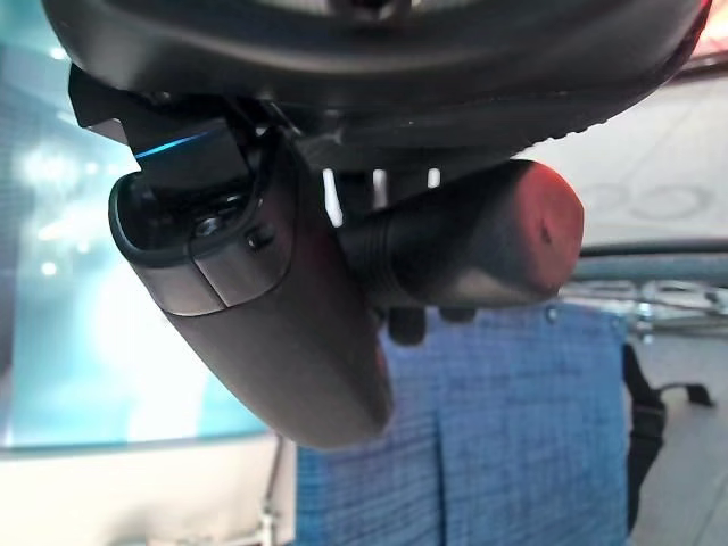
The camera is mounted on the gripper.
A string stretched from point (281, 221) to point (547, 223) would measure 49 mm.
The estimated distance from point (337, 278) to point (518, 113) is 40 mm.
Seen from the camera, point (337, 278) lies at a depth of 66 mm.
